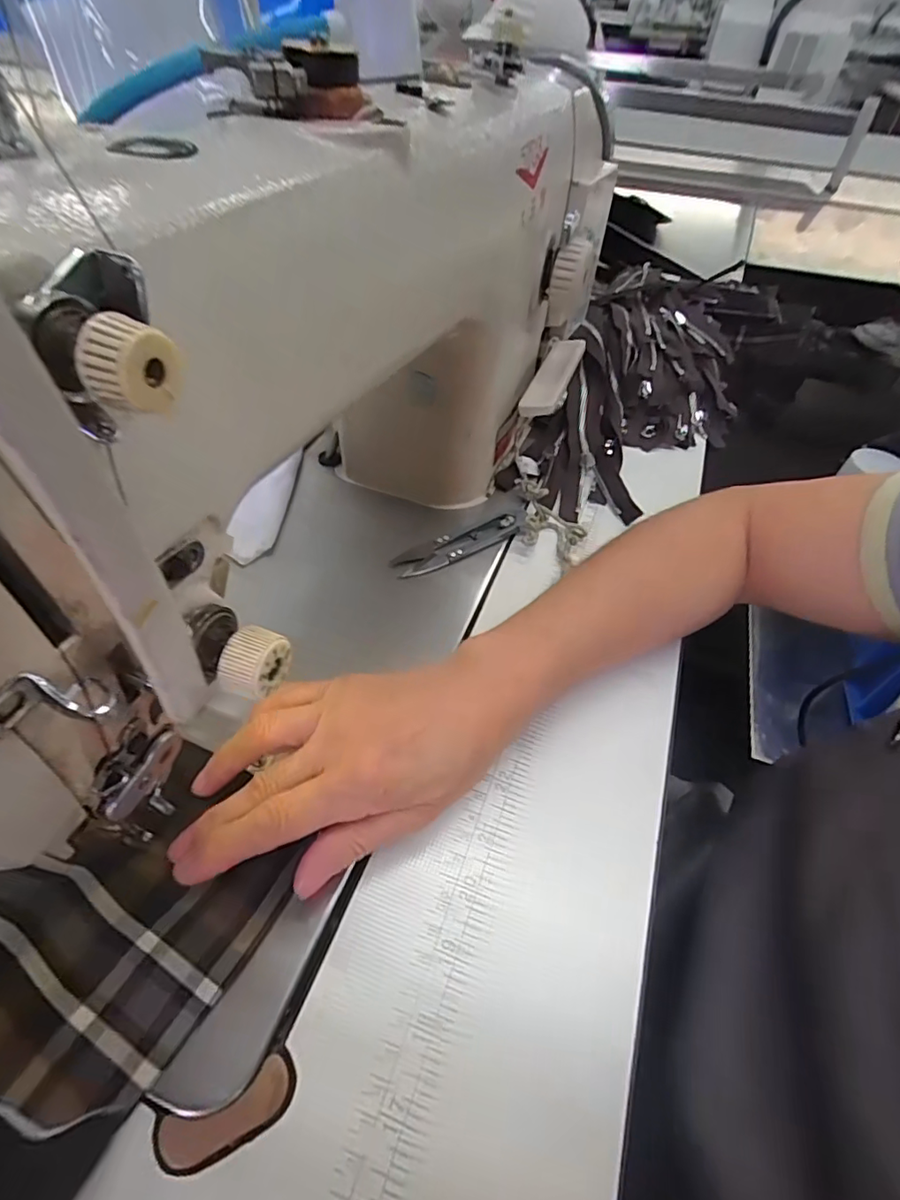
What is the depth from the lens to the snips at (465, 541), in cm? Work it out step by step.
Opposite edges: (392, 569), (523, 516)
Real size parallel to the image plane ≈ 9.5 cm
Apparent size = √((523 - 392)² + (569 - 516)²) = 141 px
Focal length ≈ 550 px
Distance from the camera = focal length · real size / apparent size = 550 · 9.5 / 141 = 37.1 cm
